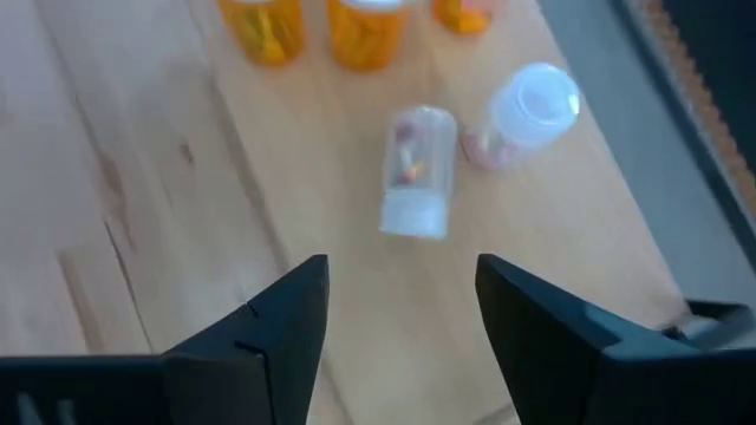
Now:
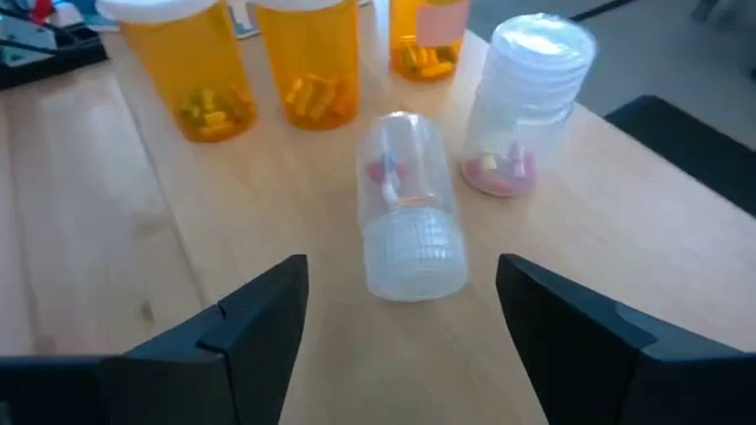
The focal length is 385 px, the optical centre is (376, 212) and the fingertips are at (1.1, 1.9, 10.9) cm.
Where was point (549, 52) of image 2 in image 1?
[545, 110]
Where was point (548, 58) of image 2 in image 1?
[542, 116]
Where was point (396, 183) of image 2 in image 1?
[415, 165]
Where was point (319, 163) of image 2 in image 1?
[355, 106]
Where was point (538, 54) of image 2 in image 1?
[536, 110]
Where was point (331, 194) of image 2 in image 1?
[363, 139]
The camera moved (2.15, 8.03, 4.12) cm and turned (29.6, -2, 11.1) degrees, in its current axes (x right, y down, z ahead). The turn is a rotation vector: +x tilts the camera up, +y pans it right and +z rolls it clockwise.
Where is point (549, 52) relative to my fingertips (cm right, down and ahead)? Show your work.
Match in image 1: (545, 110)
Lens distortion: small
With the camera's turn undone = (545, 110) rotated by (-29.6, 2, -11.1) degrees = (554, 280)
Disparity in y = 280 - 52 = 228 px
Pixels from centre = 280 - 212 = 68 px
Depth = (focal length * move down - pixels from centre * move ahead) / disparity = (385 * 8.03 - 68 * 4.12) / 228 = (3091.55 - 280.16) / 228 = 2811.39 / 228 = 12.3 cm
Right of the camera = (x - centre x) * depth / focal length = (549 - 376) * 12.3 / 385 = 5.5 cm
Down from the camera = (y - centre y) * depth / focal length = (52 - 212) * 12.3 / 385 = -5.1 cm
From the fingertips = (right, down, depth) - fingertips = (5.5, -5.1, 12.3) - (1.1, 1.9, 10.9) = (4.4, -7.0, 1.4) cm
Between the fingers? no
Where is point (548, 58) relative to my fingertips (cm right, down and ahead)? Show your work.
Match in image 1: (542, 116)
Lens distortion: small
With the camera's turn undone = (542, 116) rotated by (-29.6, 2, -11.1) degrees = (554, 286)
Disparity in y = 286 - 58 = 228 px
Pixels from centre = 286 - 212 = 74 px
Depth = (focal length * move down - pixels from centre * move ahead) / disparity = (385 * 8.03 - 74 * 4.12) / 228 = (3091.55 - 304.88) / 228 = 2786.67 / 228 = 12.2 cm
Right of the camera = (x - centre x) * depth / focal length = (548 - 376) * 12.2 / 385 = 5.5 cm
Down from the camera = (y - centre y) * depth / focal length = (58 - 212) * 12.2 / 385 = -4.9 cm
From the fingertips = (right, down, depth) - fingertips = (5.5, -4.9, 12.2) - (1.1, 1.9, 10.9) = (4.4, -6.8, 1.3) cm
Between the fingers? no
